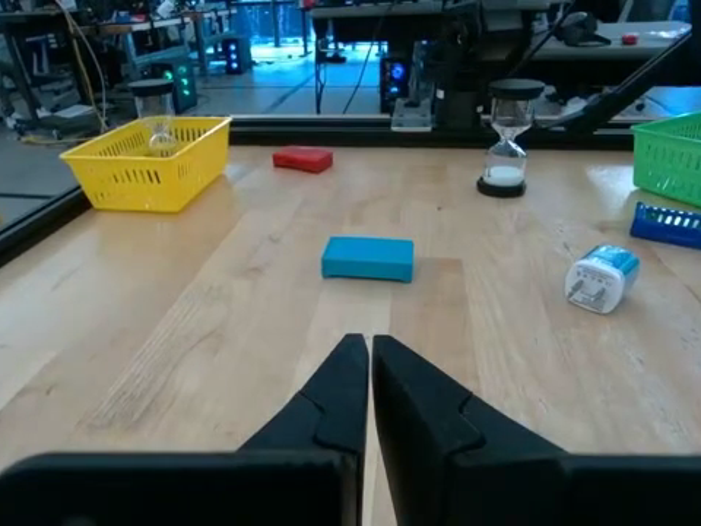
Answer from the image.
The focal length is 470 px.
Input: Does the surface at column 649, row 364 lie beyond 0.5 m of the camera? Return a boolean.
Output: false
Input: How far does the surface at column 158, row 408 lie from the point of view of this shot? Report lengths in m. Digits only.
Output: 0.23
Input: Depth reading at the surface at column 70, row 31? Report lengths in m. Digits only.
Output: 3.44
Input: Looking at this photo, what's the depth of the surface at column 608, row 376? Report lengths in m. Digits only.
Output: 0.25
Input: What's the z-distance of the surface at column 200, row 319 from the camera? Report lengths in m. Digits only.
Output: 0.29
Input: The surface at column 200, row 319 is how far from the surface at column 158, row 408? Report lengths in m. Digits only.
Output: 0.07
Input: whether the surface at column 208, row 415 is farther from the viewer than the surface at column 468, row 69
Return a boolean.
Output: false
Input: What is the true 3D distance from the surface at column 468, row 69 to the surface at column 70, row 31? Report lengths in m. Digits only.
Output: 3.95
